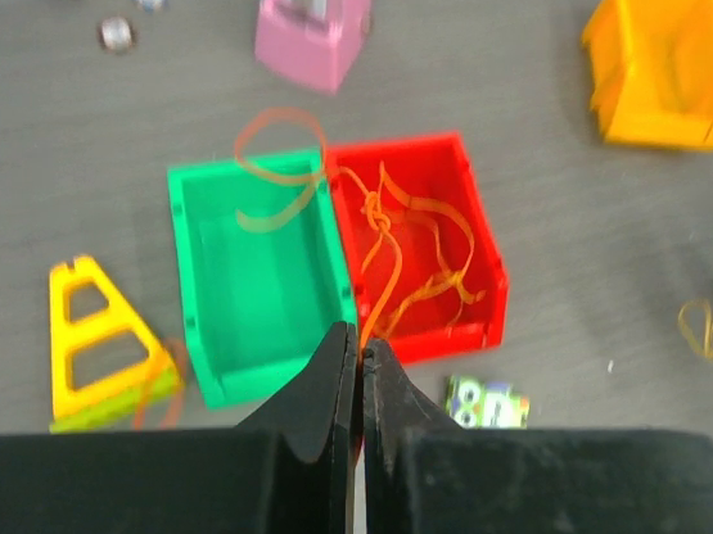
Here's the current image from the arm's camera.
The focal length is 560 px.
The camera's distance to the spot at pixel 395,18 comes out to 606 mm.
The real-world distance between the spot at pixel 572,274 and the spot at pixel 623,295 is approximately 53 mm.
Looking through the camera, the spot at pixel 572,274 is about 524 mm away.
